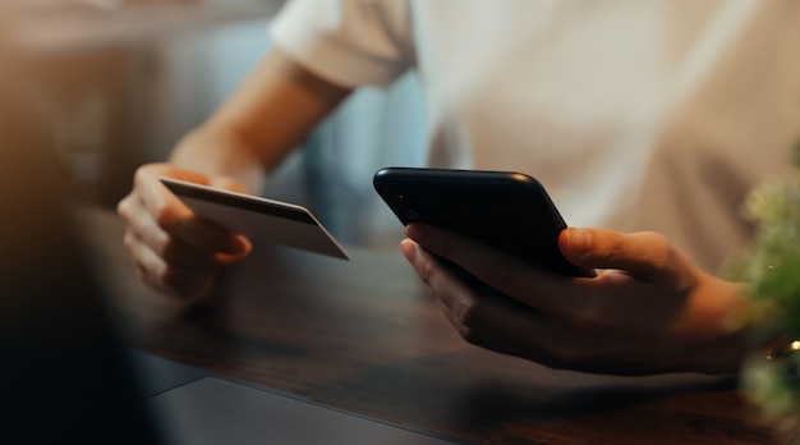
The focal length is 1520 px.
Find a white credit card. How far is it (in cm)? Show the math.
Location: (257, 218)
Edge pixels: (161, 182), (349, 257)
Apparent span = sqrt((349 - 161)**2 + (257 - 182)**2) = 202 px
Real span ~ 9.7 cm
Distance = focal length * real span / apparent span = 1520 * 9.7 / 202 = 73.0 cm
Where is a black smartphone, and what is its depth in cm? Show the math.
Location: (481, 211)
Edge pixels: (376, 173), (593, 270)
Apparent span = sqrt((593 - 376)**2 + (270 - 173)**2) = 238 px
Real span ~ 9.7 cm
Distance = focal length * real span / apparent span = 1520 * 9.7 / 238 = 61.9 cm
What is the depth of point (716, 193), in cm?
90.9
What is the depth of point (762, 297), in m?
0.435
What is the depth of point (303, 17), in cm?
102.9
